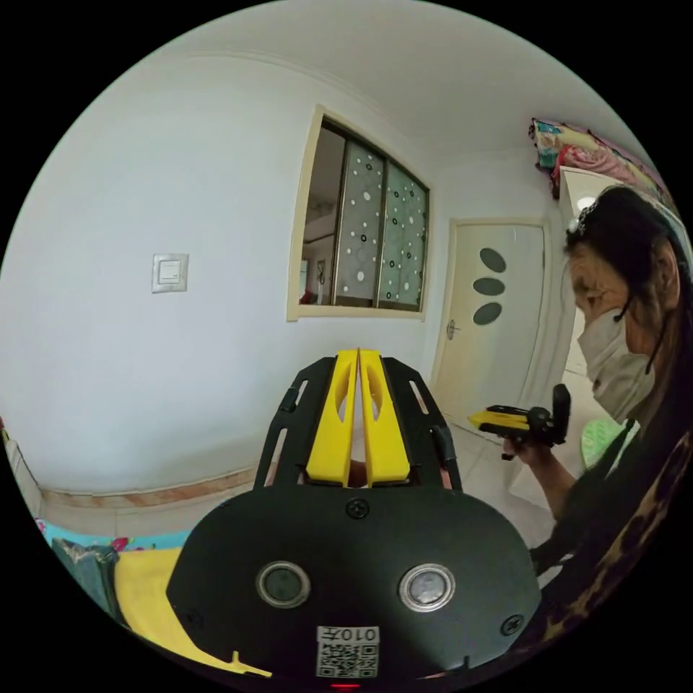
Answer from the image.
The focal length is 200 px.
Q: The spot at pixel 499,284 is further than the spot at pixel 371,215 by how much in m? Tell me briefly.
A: Estimated 0.32 m.
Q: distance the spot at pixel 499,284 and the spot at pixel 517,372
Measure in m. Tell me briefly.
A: 0.93 m or so.
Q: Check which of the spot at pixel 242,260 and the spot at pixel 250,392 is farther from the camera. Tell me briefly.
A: The spot at pixel 250,392.
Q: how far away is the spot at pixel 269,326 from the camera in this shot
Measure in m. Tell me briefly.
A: It's about 1.12 m away.
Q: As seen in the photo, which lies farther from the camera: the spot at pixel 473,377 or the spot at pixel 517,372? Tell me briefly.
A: That's the spot at pixel 473,377.
